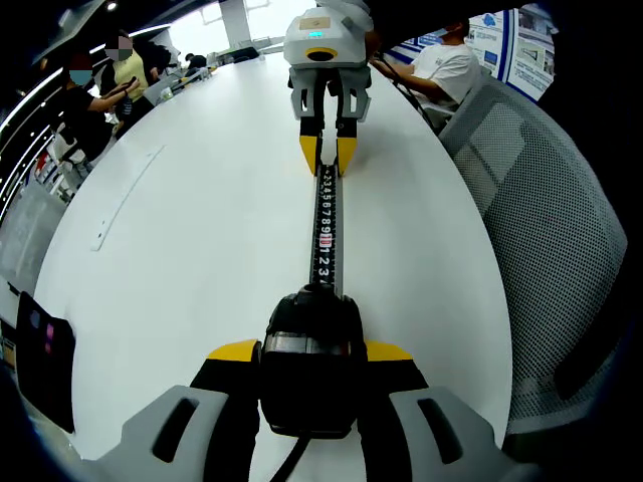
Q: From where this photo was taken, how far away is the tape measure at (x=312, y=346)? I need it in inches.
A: 2.9 inches
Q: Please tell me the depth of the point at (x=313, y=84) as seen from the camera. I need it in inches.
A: 7.3 inches
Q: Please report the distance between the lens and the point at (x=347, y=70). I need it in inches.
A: 6.5 inches
